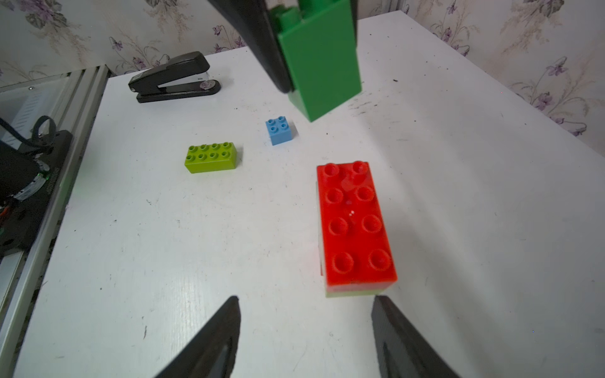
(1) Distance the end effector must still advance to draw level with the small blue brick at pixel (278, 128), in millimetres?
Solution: That'd be 259 mm.
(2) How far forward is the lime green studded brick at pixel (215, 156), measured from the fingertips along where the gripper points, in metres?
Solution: The lime green studded brick at pixel (215, 156): 0.212 m.
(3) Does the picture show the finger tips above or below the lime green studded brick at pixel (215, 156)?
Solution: In the picture, the finger tips are below the lime green studded brick at pixel (215, 156).
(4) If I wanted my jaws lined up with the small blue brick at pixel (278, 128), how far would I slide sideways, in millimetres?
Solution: That's 43 mm to the left.
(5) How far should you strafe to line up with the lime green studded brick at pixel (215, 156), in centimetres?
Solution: From here, 12.4 cm to the left.
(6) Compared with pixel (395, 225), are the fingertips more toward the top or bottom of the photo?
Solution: The fingertips are closer to the bottom edge than pixel (395, 225).
